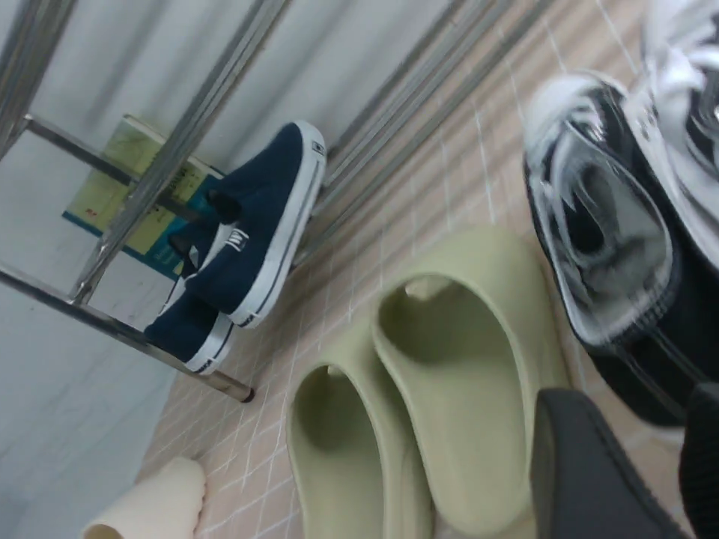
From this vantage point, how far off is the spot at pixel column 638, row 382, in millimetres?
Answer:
293
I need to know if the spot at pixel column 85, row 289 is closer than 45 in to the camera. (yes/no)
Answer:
yes
